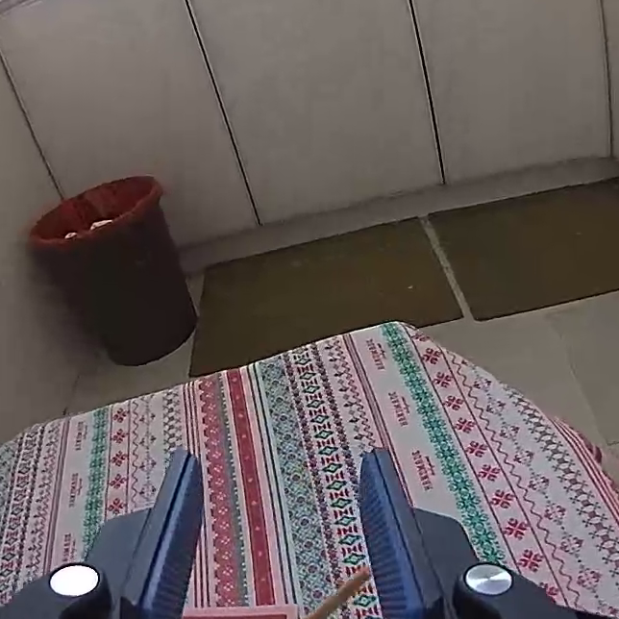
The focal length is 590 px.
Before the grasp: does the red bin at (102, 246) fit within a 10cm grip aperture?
No.
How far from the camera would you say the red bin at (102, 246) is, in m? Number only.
0.976
